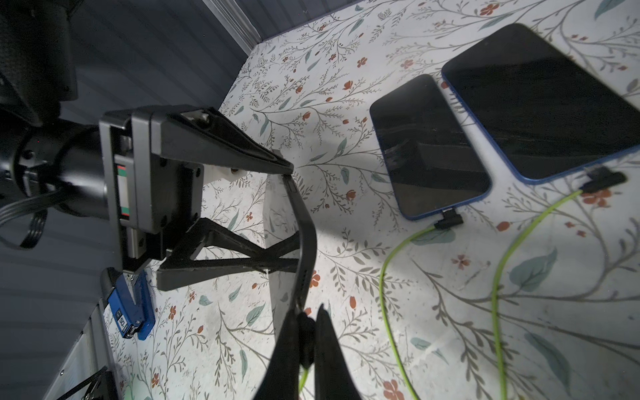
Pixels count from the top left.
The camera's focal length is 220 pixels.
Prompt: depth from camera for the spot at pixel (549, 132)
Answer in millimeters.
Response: 165 millimeters, roughly.

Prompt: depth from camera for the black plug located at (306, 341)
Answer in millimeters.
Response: 76 millimeters, roughly.

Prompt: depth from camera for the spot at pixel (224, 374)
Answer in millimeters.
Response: 244 millimeters, roughly.

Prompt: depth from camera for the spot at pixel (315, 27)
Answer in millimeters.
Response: 458 millimeters, roughly.

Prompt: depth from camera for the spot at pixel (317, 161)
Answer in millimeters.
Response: 298 millimeters, roughly.

